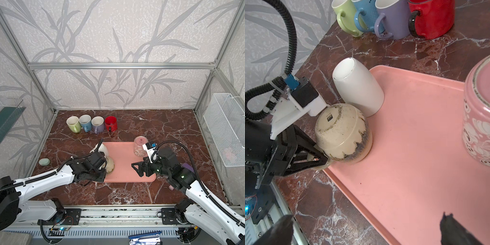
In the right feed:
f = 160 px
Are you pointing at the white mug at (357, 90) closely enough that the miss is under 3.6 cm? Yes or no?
Yes

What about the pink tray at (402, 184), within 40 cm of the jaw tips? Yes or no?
Yes

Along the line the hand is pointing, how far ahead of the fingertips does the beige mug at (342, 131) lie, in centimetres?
17.7

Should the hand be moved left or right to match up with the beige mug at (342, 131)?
left

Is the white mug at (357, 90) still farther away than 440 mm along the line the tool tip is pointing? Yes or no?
No

